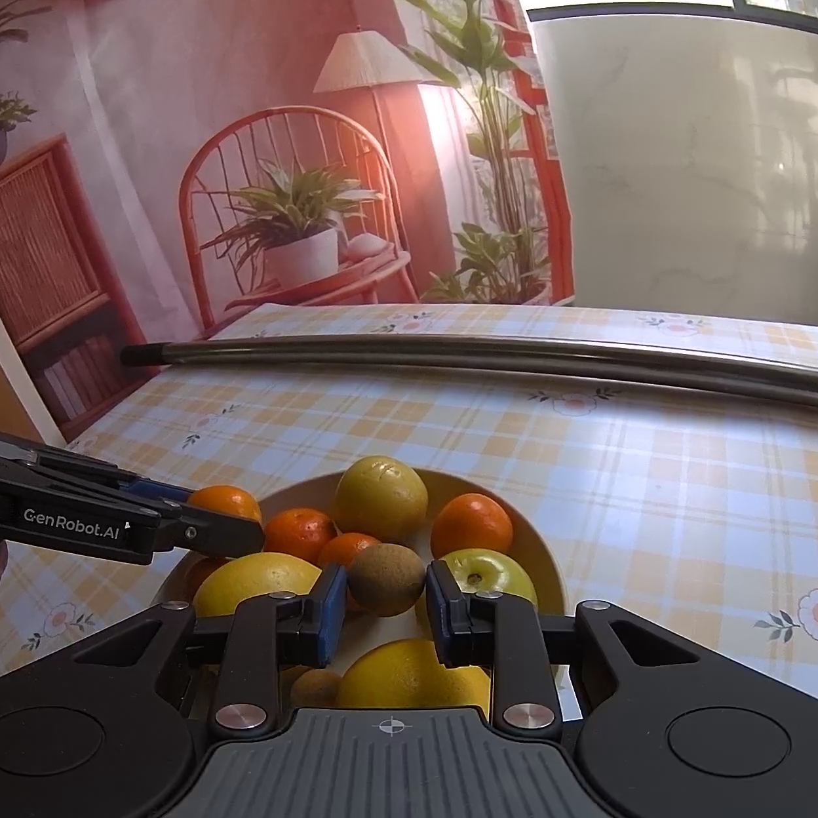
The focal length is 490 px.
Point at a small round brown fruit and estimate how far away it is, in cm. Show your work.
Position in the image: (384, 578)
Opposite edges: (355, 559), (417, 598)
Span in pixels = sqrt((417 - 355)**2 + (598 - 559)**2) = 73 px
Actual span ~ 2.0 cm
Distance from the camera = focal length * actual span / span in pixels = 490 * 2.0 / 73 = 13.4 cm
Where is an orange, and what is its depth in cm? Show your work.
Position in the image: (472, 519)
Opposite edges: (432, 528), (511, 521)
Span in pixels = sqrt((511 - 432)**2 + (528 - 521)**2) = 79 px
Actual span ~ 3.5 cm
Distance from the camera = focal length * actual span / span in pixels = 490 * 3.5 / 79 = 21.7 cm
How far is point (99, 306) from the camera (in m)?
0.656
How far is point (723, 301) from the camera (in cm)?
107.3
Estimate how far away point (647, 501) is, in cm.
23.2
